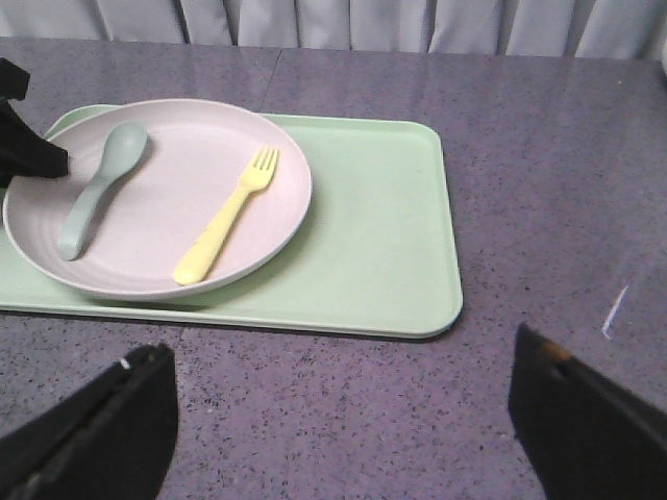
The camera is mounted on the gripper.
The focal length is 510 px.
Q: Would a move to the left bring the gripper in line with the light-green tray at pixel (369, 268)? (yes/no)
A: no
Q: What advance is still needed to bring the fingertips level with the slim pale-yellow plastic fork at pixel (193, 268)?
A: 23.5 cm
Q: lateral delta fingertips to the slim pale-yellow plastic fork at pixel (193, 268)
A: 10.2 cm to the left
Q: Quick one: fingertip distance to the grey-green spoon at pixel (126, 141)?
A: 41.5 cm
Q: How far must the end effector move forward until its tips are level with the light-green tray at pixel (369, 268)?
A: 24.8 cm
